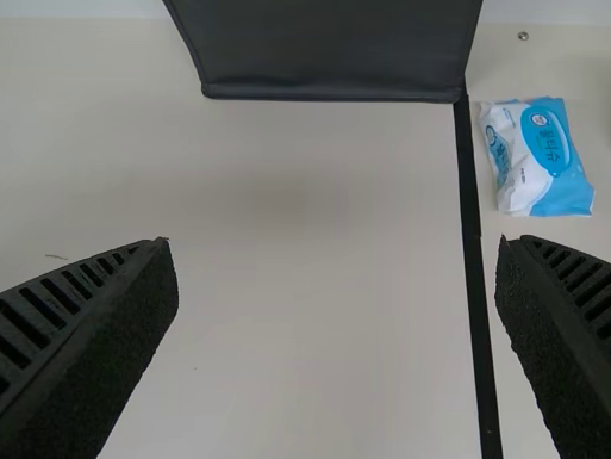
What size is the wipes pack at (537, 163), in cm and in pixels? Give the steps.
Physical size ≈ 11.7 cm
Edges: (524, 103), (549, 216)
Size in pixels = √((549 − 524)² + (216 − 103)²) = 116 px
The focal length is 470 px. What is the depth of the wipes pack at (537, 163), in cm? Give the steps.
Distance from the camera = focal length × physical size ÷ size in pixels = 470 × 11.7 ÷ 116 = 47.4 cm
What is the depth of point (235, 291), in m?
0.442
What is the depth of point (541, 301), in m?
0.088
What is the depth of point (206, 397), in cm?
40.2
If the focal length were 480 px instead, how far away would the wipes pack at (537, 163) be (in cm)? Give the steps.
Distance from the camera = focal length × physical size ÷ size in pixels = 480 × 11.7 ÷ 116 = 48.4 cm
